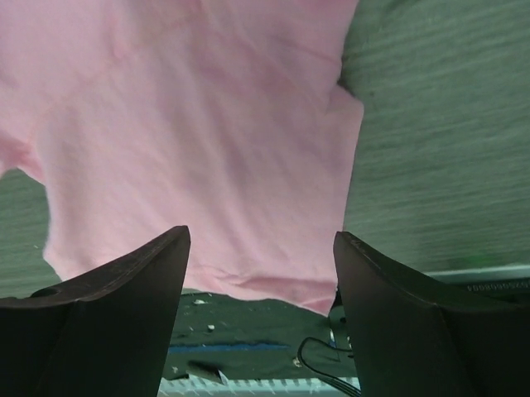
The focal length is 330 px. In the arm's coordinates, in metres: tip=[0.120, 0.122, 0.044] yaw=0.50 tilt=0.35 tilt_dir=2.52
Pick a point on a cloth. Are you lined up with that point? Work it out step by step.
Cloth: at (159, 115)
Where the gripper would land: (271, 199)
Offset right in the picture ≈ -0.057 m
Offset up in the picture ≈ 0.044 m
Picture right, in the arm's axes = (cos(yaw), sin(yaw)) = (cos(0.50), sin(0.50)) = (0.878, 0.479)
Picture up, in the arm's axes = (-sin(yaw), cos(yaw)) = (-0.479, 0.878)
Move = offset right · picture right + offset up · picture up = -0.057 · (0.878, 0.479) + 0.044 · (-0.479, 0.878) = (-0.071, 0.011) m
New position = tip + move = (0.120, 0.122) + (-0.071, 0.011) = (0.049, 0.133) m
Length of the move = √((-0.071)² + 0.011²) = 0.072 m
Lined up (within 0.02 m)? 0.072 ≥ 0.02, so no
